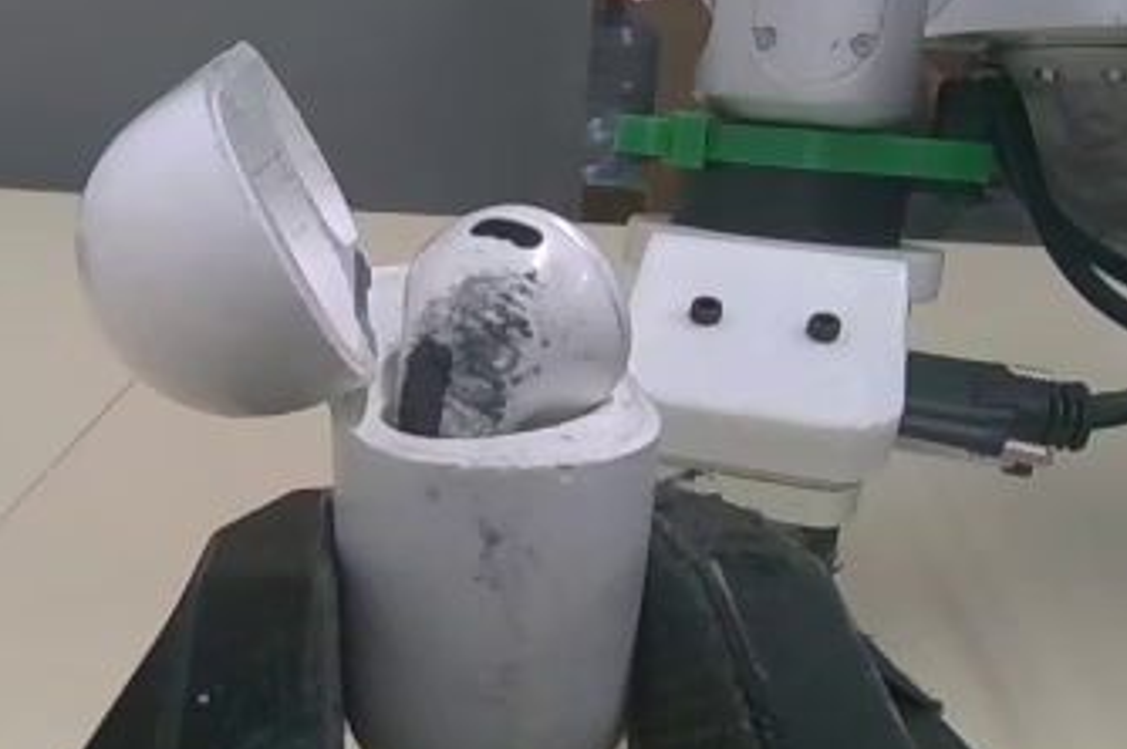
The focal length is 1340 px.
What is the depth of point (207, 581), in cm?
7.9
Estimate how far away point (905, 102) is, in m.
0.23
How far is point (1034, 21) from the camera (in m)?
0.22
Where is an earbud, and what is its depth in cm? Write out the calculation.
Location: (517, 332)
Endpoints: (406, 322), (629, 322)
Size in the image = 629 - 406 = 223 px
True size ≈ 1.4 cm
Depth = focal length * true size / size in the image = 1340 * 1.4 / 223 = 8.4 cm
